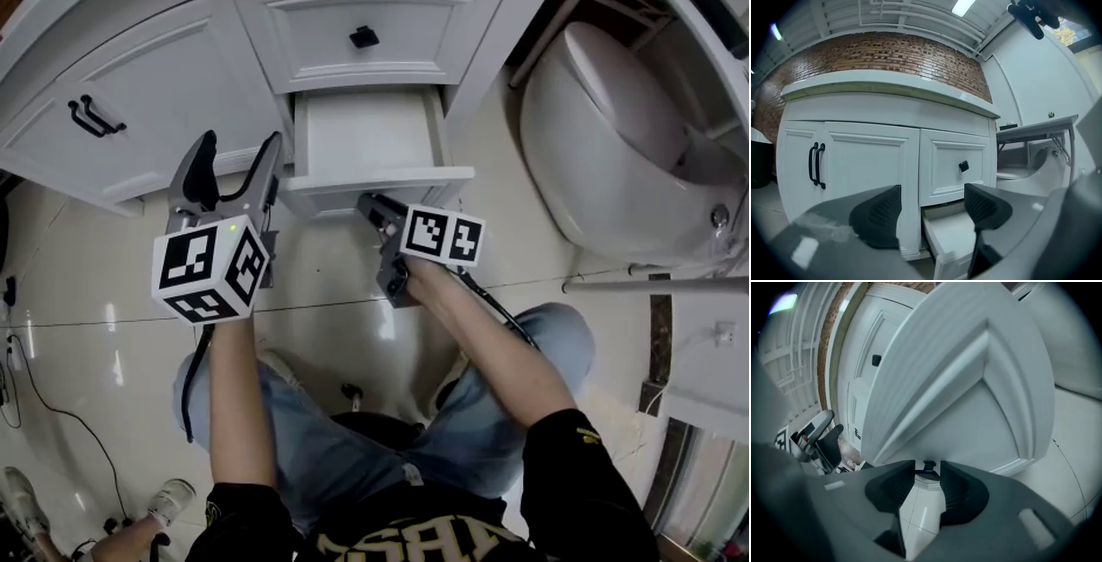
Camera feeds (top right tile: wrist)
Measured from the camera, point (937, 102) is 26.1cm away.
Along the camera's viewing axis, point (868, 122) is 20.2cm out.
The estimated depth of point (882, 119) from the camera is 21.0cm.
Point (870, 81) sits 17.5cm from the camera.
From the viewpoint of this photo, point (904, 159) is 21.3cm away.
